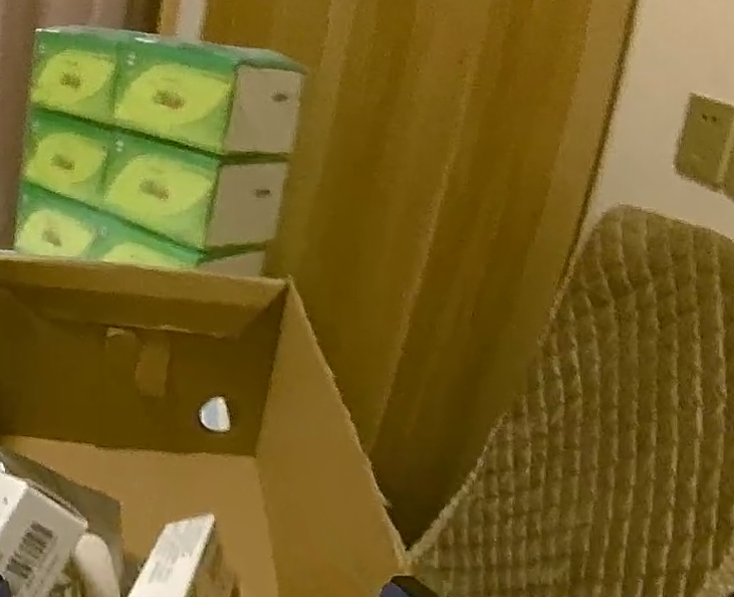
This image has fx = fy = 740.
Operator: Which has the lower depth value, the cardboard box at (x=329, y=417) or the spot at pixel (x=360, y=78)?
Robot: cardboard box at (x=329, y=417)
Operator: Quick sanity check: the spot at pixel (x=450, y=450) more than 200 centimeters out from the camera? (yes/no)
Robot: No
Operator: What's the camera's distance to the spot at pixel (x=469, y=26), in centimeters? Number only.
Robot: 80.5
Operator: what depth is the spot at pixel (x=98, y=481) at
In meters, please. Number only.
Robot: 0.427
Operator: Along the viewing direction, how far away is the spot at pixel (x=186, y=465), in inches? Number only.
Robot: 18.3
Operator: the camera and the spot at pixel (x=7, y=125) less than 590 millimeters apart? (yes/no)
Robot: No
